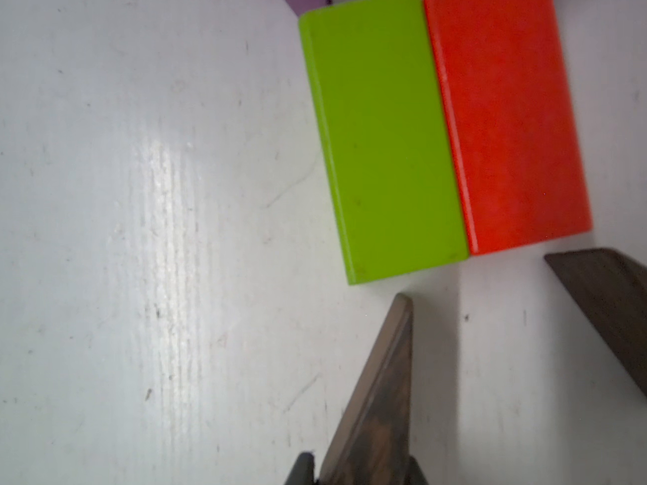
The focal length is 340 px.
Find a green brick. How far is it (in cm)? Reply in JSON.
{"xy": [368, 51], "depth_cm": 7.7}
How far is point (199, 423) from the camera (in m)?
0.109
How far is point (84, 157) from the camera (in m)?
0.108
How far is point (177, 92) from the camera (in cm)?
10.7
